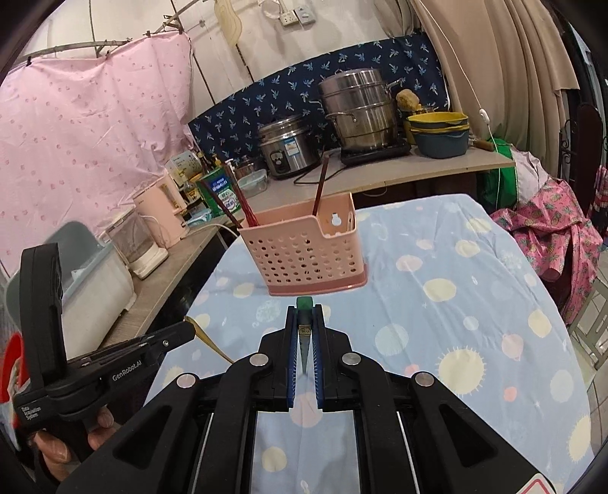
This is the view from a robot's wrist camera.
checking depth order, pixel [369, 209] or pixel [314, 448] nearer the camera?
Pixel [314, 448].
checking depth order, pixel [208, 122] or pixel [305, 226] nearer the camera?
Pixel [305, 226].
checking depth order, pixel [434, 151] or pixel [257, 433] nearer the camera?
Pixel [257, 433].
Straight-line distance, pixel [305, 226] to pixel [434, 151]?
64.1 cm.
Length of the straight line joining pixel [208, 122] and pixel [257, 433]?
145.7 cm.
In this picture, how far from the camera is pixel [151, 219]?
71.2 cm.
